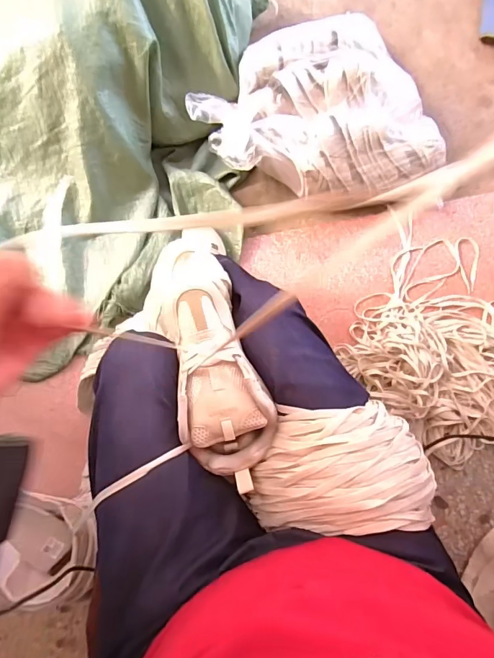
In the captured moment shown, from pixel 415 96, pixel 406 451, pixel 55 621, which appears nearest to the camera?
pixel 406 451

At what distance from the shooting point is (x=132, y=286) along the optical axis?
0.854 metres

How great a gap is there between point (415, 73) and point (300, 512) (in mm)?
1154

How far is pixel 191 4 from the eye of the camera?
0.774 metres

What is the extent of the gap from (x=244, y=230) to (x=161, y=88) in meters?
0.331

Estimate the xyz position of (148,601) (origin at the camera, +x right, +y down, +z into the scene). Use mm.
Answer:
(-89, 247, 376)

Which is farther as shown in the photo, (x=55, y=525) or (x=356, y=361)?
(x=356, y=361)

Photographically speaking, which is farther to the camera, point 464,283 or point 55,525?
point 464,283

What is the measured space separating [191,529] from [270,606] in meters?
0.143

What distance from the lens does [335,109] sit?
33.88 inches

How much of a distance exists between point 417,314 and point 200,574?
26.88 inches

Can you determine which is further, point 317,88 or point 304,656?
point 317,88

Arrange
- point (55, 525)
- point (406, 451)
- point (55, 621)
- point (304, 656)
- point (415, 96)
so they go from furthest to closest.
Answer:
1. point (415, 96)
2. point (55, 621)
3. point (55, 525)
4. point (406, 451)
5. point (304, 656)

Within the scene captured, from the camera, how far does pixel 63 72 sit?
753 mm

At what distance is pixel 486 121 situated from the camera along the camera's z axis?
103.3 centimetres

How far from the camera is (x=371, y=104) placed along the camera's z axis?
855mm

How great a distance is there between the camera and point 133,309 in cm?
86.5

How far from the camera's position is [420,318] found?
874mm

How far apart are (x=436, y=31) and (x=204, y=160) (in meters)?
0.677

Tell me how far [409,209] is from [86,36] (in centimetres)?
72.8

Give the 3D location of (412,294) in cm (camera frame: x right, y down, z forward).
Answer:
(36.1, -7.4, 90.2)

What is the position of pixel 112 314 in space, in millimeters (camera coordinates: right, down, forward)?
(-276, -29, 852)

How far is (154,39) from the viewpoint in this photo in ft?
2.536
